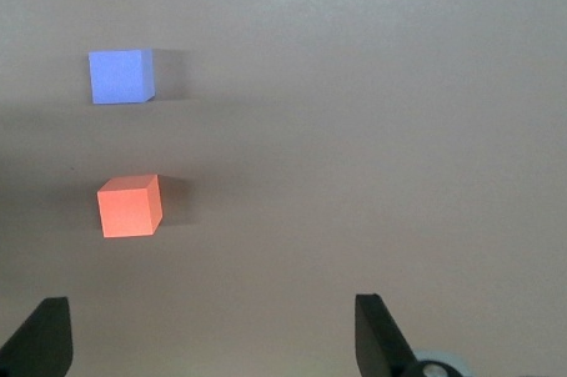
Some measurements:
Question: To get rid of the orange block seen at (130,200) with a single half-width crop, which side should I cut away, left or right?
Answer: left

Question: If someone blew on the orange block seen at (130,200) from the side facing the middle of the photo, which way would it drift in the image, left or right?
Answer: left

